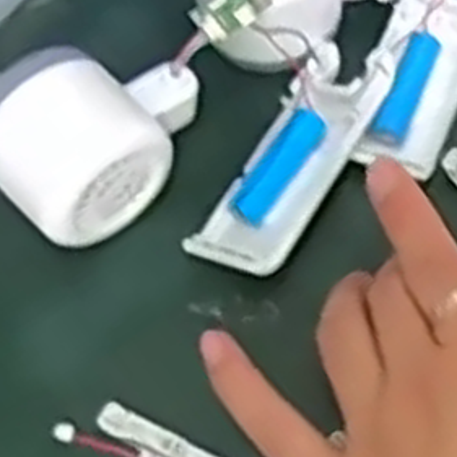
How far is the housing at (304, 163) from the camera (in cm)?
47.0
